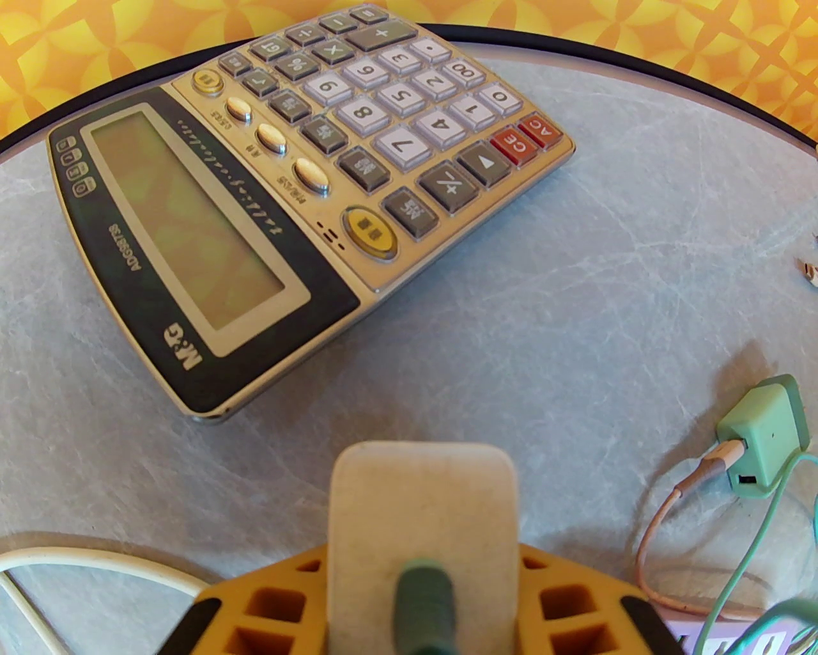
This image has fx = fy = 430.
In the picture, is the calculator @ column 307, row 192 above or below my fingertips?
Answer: above
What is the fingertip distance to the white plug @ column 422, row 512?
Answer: approx. 0.04 meters
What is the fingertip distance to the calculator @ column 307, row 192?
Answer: approx. 0.10 meters
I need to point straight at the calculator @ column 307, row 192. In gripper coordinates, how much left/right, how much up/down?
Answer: left: 0.02 meters; up: 0.07 meters
